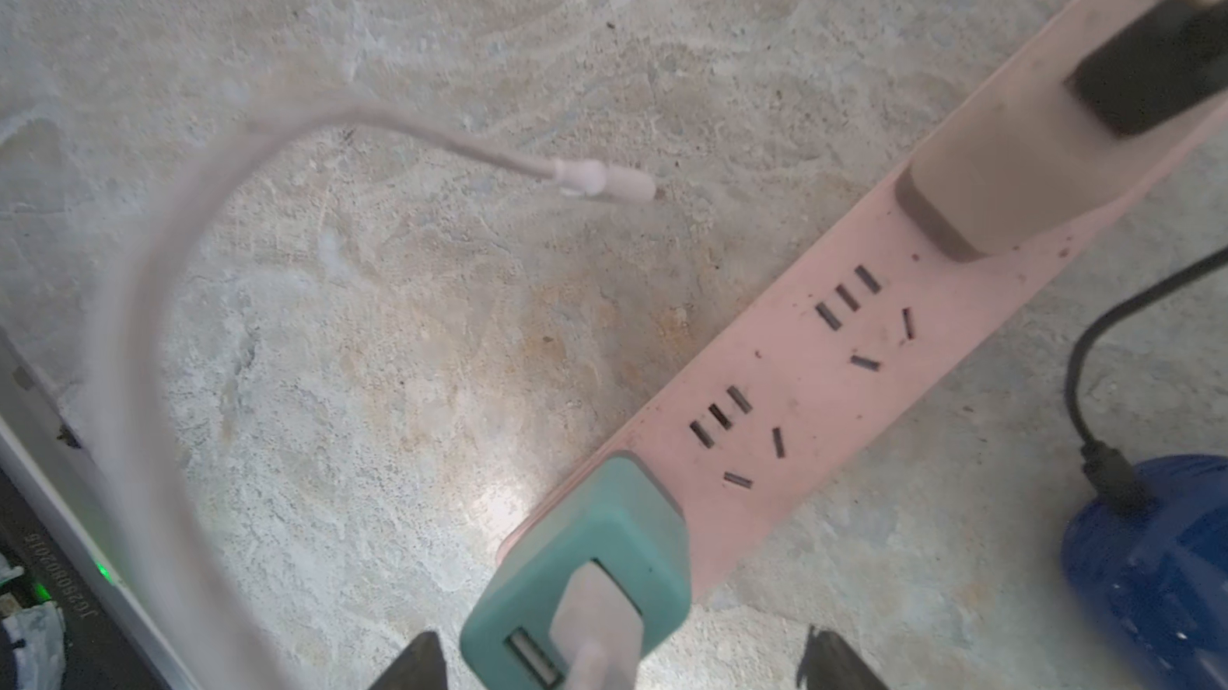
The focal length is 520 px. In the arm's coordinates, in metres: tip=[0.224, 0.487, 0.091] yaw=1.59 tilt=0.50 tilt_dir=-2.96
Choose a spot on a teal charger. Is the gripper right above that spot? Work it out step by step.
Teal charger: pixel (618, 527)
Spot straight below the gripper: (627, 654)
Gap right in the picture ≈ -0.002 m
Gap up in the picture ≈ 0.022 m
Picture right, in the arm's axes = (cos(yaw), sin(yaw)) = (cos(1.59), sin(1.59)) = (-0.019, 1.000)
Picture up, in the arm's axes = (-sin(yaw), cos(yaw)) = (-1.000, -0.019)
Move = gap right × picture right + gap up × picture up = -0.002 × (-0.019, 1.000) + 0.022 × (-1.000, -0.019) = (-0.022, -0.002) m
Target = tip + move = (0.224, 0.487) + (-0.022, -0.002) = (0.202, 0.485) m
Distance to move = √((-0.022)² + (-0.002)²) = 0.022 m
Lined up (within 0.02 m)? 0.022 ≥ 0.02, so no
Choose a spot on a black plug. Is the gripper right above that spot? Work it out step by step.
Black plug: pixel (1173, 57)
Spot straight below the gripper: (627, 654)
Gap right in the picture ≈ 0.073 m
Gap up in the picture ≈ 0.087 m
Picture right, in the arm's axes = (cos(yaw), sin(yaw)) = (cos(1.59), sin(1.59)) = (-0.019, 1.000)
Picture up, in the arm's axes = (-sin(yaw), cos(yaw)) = (-1.000, -0.019)
Move = gap right × picture right + gap up × picture up = 0.073 × (-0.019, 1.000) + 0.087 × (-1.000, -0.019) = (-0.088, 0.071) m
Target = tip + move = (0.224, 0.487) + (-0.088, 0.071) = (0.136, 0.558) m
Distance to move = √((-0.088)² + 0.071²) = 0.113 m
Lined up (within 0.02 m)? 0.113 ≥ 0.02, so no
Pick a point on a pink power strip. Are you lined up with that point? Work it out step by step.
Pink power strip: pixel (872, 316)
Spot straight below the gripper: (627, 654)
Gap right in the picture ≈ 0.057 m
Gap up in the picture ≈ 0.061 m
Picture right, in the arm's axes = (cos(yaw), sin(yaw)) = (cos(1.59), sin(1.59)) = (-0.019, 1.000)
Picture up, in the arm's axes = (-sin(yaw), cos(yaw)) = (-1.000, -0.019)
Move = gap right × picture right + gap up × picture up = 0.057 × (-0.019, 1.000) + 0.061 × (-1.000, -0.019) = (-0.062, 0.056) m
Target = tip + move = (0.224, 0.487) + (-0.062, 0.056) = (0.162, 0.543) m
Distance to move = √((-0.062)² + 0.056²) = 0.084 m
Lined up (within 0.02 m)? 0.084 ≥ 0.02, so no
